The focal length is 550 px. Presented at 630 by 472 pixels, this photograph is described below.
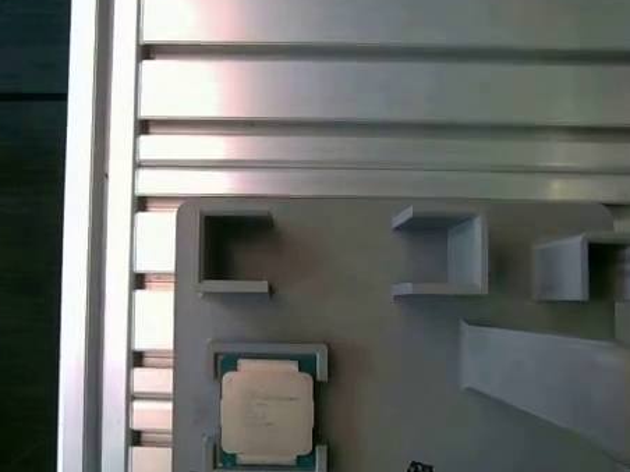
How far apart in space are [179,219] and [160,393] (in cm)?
8.9

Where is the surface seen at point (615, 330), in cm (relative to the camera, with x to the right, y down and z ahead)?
(15.1, 4.8, 28.7)

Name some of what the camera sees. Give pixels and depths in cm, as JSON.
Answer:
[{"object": "cpu", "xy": [268, 410], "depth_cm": 25.0}]

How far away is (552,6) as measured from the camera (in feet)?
0.994

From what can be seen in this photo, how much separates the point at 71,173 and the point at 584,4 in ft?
0.911

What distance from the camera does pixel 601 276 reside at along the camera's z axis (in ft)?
0.879

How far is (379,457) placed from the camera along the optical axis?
0.267m

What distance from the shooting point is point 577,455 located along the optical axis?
27.5 centimetres

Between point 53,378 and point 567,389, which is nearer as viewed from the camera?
point 567,389

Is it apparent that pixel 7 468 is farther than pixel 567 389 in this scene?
Yes

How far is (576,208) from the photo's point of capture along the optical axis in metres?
0.288

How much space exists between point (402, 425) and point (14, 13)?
4.084 ft

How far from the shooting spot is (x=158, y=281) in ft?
0.913

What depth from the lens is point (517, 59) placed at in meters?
0.303

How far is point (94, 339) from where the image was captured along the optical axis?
0.272 m

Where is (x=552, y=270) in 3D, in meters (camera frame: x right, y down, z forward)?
(0.110, 0.017, 0.265)

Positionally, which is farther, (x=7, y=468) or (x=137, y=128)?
(x=7, y=468)

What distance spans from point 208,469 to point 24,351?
98.1cm
